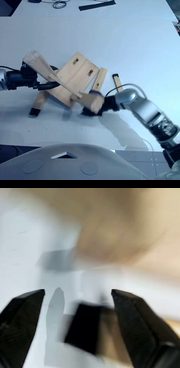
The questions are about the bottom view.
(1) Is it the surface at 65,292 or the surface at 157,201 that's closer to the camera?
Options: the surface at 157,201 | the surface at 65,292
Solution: the surface at 157,201
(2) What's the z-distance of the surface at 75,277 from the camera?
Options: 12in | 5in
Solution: 5in
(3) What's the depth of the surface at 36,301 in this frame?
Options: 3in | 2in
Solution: 3in
